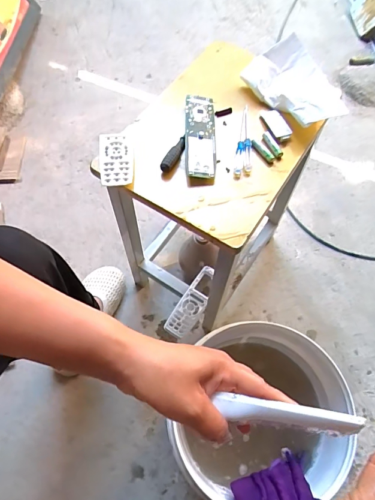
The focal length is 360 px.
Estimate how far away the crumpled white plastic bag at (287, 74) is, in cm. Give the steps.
Edge pixels: (273, 45), (331, 118)
Physical size ≈ 13.6 cm
Size in pixels = √((331 − 273)² + (118 − 45)²) = 93 px
Distance = focal length × physical size / size in pixels = 360 × 13.6 / 93 = 52.6 cm
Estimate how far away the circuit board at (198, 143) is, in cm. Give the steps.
Edge pixels: (199, 95), (200, 179)
Physical size ≈ 11.7 cm
Size in pixels = √((200 − 199)² + (179 − 95)²) = 84 px
Distance = focal length × physical size / size in pixels = 360 × 11.7 / 84 = 50.1 cm
